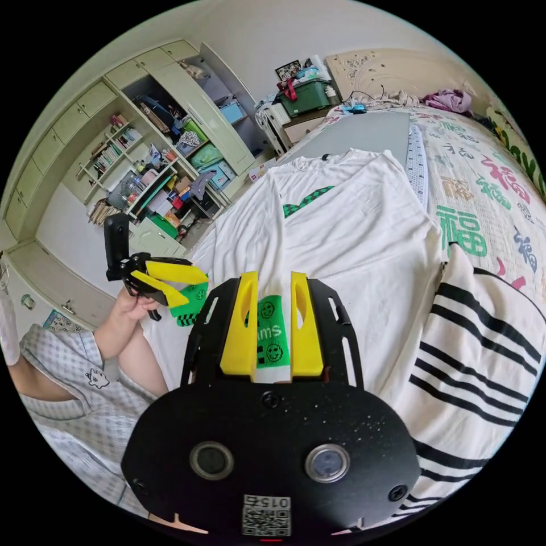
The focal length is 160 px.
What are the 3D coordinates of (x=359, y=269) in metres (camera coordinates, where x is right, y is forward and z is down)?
(0.120, 0.203, -0.011)

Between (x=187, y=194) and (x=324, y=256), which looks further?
(x=187, y=194)

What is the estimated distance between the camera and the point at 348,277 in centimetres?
20.8

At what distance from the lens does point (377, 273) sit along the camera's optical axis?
0.191 metres

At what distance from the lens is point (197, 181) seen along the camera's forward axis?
1449 millimetres

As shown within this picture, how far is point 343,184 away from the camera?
31.1cm

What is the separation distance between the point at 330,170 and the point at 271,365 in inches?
19.27

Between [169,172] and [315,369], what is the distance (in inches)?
100.02

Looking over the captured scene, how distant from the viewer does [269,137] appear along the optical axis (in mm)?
1592

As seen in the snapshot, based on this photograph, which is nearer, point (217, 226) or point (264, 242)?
point (264, 242)

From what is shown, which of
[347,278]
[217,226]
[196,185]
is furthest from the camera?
[196,185]

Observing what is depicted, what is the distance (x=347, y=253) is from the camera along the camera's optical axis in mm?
220

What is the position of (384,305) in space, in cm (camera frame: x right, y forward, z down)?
(13.7, 16.9, 3.5)

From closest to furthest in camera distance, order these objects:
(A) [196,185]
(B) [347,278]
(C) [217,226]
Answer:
(B) [347,278], (C) [217,226], (A) [196,185]

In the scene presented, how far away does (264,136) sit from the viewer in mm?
2112

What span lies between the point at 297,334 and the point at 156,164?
8.775 feet

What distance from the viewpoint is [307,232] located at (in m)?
0.283

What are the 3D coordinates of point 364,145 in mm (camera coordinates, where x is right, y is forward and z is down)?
(316, 387, -451)

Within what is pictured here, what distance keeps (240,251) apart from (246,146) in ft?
8.613

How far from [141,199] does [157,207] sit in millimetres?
293

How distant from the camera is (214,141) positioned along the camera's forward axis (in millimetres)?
1663

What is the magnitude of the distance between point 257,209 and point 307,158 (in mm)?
324

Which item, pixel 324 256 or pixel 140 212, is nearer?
pixel 324 256
